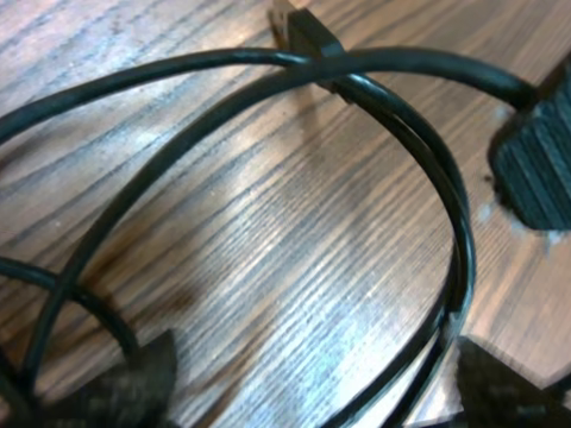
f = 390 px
The sideways and vertical offset from the gripper's axis to the USB plug located at 302,29 is 0.2 inches to the left and 2.8 inches up.
The approach-axis offset between the TCP and the USB plug located at 302,29 is 2.7 inches.
